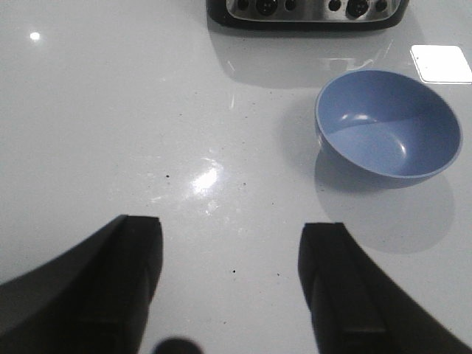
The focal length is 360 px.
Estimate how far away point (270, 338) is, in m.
0.284
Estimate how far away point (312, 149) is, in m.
0.389
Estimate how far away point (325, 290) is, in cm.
8.4
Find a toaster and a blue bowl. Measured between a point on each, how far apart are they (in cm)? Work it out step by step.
Toaster: at (248, 14), depth ≈ 46.4 cm
Blue bowl: at (386, 127), depth ≈ 39.7 cm
Gap across the image ≈ 21.1 cm
Depth gap = 46.4 - 39.7 = 6.7 cm
Straight-line distance = √(gap across the image² + depth gap²) = √(21.1² + 6.7²) = 22.1 cm
